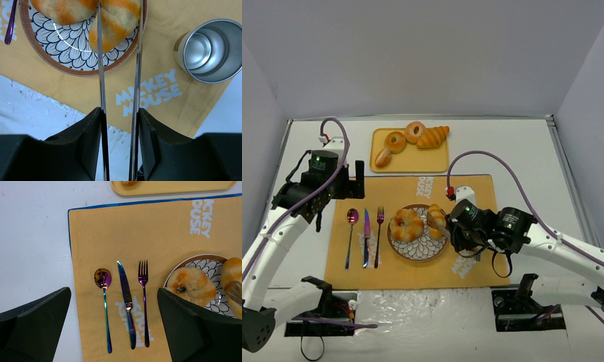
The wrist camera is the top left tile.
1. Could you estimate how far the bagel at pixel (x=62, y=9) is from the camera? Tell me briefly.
Estimated at 21 cm.
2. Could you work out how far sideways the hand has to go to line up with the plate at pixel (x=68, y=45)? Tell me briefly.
9 cm left, more or less.
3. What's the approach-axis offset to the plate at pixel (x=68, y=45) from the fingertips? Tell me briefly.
About 16 cm, forward only.
